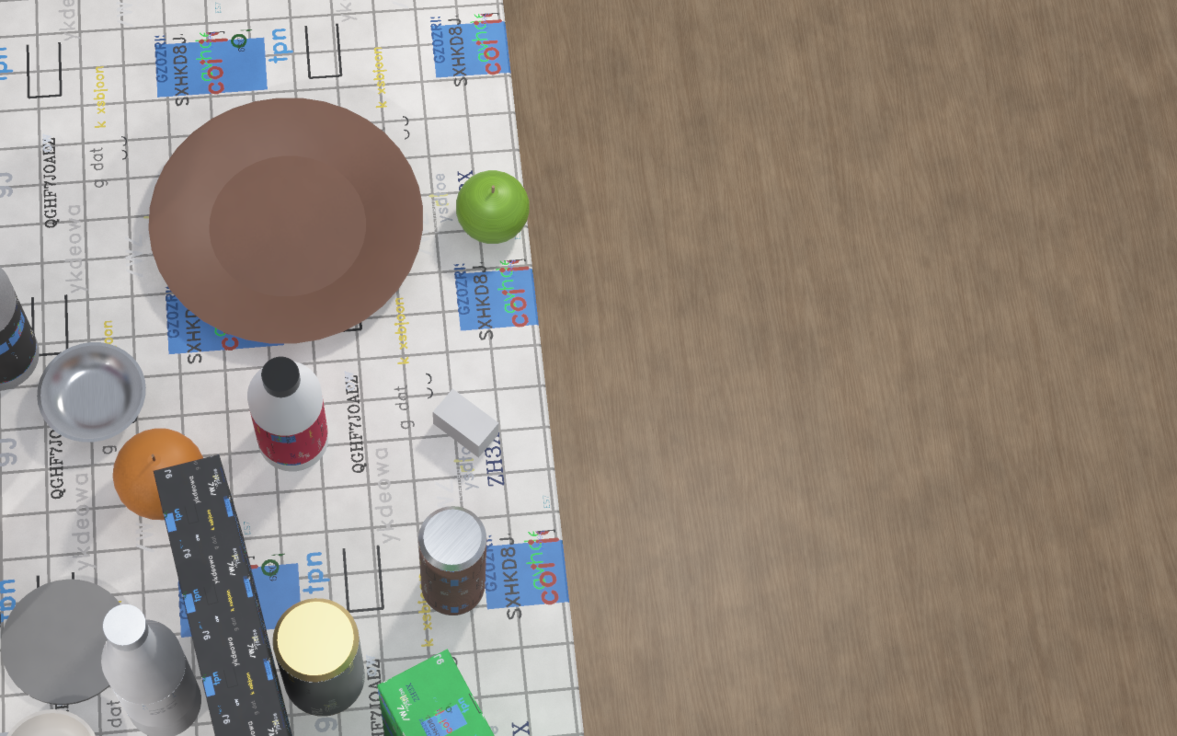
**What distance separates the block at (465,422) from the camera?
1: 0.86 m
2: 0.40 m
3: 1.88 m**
3

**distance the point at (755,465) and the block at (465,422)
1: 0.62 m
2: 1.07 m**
2

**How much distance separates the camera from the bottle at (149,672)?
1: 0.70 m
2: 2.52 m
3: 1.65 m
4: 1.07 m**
3

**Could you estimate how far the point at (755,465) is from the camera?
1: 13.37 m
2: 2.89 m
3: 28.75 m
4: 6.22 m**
2

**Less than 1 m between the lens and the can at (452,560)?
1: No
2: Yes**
1

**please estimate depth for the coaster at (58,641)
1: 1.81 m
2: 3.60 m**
1

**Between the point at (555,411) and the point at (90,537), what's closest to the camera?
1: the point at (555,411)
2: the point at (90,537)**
2

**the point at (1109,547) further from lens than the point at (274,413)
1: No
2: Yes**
2

